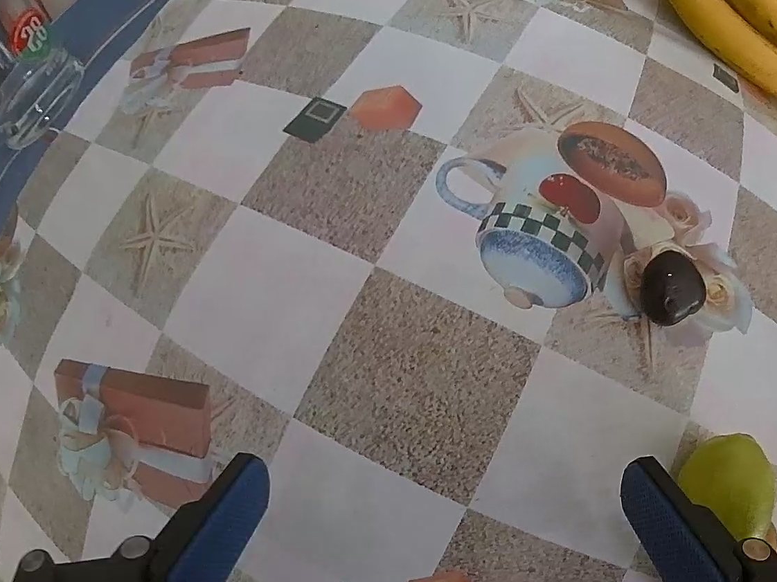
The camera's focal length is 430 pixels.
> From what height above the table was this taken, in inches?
Around 5.6 inches.
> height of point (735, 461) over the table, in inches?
Around 1.2 inches.
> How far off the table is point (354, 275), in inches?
Around 0.0 inches.
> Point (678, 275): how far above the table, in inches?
Around 0.8 inches.
